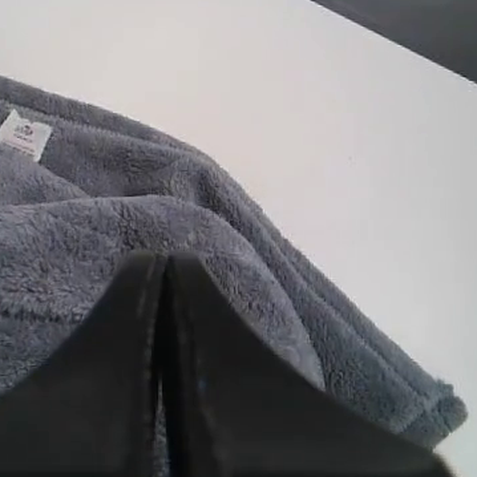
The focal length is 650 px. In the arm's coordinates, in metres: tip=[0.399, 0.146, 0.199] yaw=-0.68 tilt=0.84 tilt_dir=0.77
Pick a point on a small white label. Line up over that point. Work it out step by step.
Small white label: pixel (20, 136)
Where the gripper would land: (78, 429)
Error right in the image ≈ -0.043 m
Error up in the image ≈ 0.153 m
Image right, in the arm's axes = (cos(yaw), sin(yaw)) = (cos(-0.68), sin(-0.68)) = (0.778, -0.629)
Image up, in the arm's axes = (-sin(yaw), cos(yaw)) = (0.629, 0.778)
Move = error right · image right + error up · image up = -0.043 · (0.778, -0.629) + 0.153 · (0.629, 0.778) = (0.063, 0.146) m
New position = tip + move = (0.399, 0.146) + (0.063, 0.146) = (0.462, 0.292) m
Distance to move = √(0.063² + 0.146²) = 0.159 m
Lined up to begin with (within 0.02 m)? 0.159 ≥ 0.02, so no
